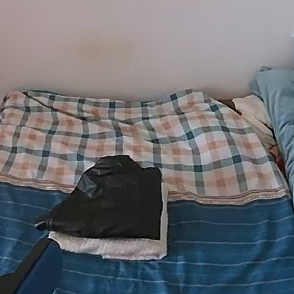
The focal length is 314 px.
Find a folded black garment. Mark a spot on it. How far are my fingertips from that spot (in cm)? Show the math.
Where the fingertips would meet: pixel (192, 240), depth: about 12.9 cm
Folded black garment: pixel (113, 202), depth: about 83.0 cm
Forward = object depth - fingertip depth = 83.0 - 12.9 = 70.1 cm
Right of the fingertips: about -20.8 cm
Down from the fingertips: about 9.7 cm
Straight-line distance = sqrt(forward^2 + right^2 + down^2) = sqrt(70.1^2 + (-20.8)^2 + 9.7^2) = 73.8 cm
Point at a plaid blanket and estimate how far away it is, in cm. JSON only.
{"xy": [126, 134], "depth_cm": 120.8}
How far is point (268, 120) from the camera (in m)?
1.471
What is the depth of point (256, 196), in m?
1.110
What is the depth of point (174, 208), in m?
1.011
